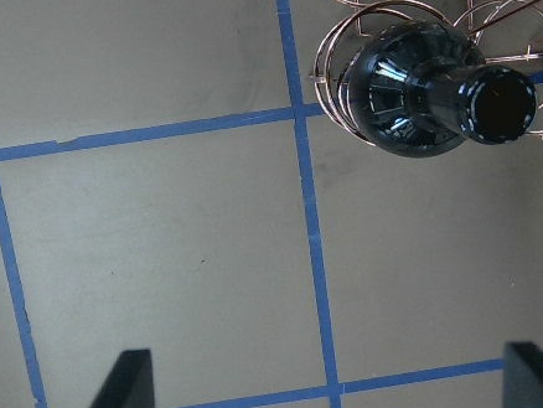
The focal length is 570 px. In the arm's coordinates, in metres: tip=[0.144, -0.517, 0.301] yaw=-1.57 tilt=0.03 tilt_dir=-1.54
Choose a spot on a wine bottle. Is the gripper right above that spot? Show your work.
Wine bottle: pixel (423, 91)
Where the gripper would land: (287, 185)
Error right in the picture ≈ 0.055 m
Error up in the picture ≈ 0.074 m
Picture right, in the arm's axes = (cos(yaw), sin(yaw)) = (cos(-1.57), sin(-1.57)) = (0.001, -1.000)
Picture up, in the arm's axes = (-sin(yaw), cos(yaw)) = (1.000, 0.001)
Move = error right × picture right + error up × picture up = 0.055 × (0.001, -1.000) + 0.074 × (1.000, 0.001) = (0.074, -0.055) m
Target = tip + move = (0.144, -0.517) + (0.074, -0.055) = (0.218, -0.572) m
Length of the move = √(0.074² + (-0.055)²) = 0.092 m
Lined up (within 0.02 m)? 0.092 ≥ 0.02, so no
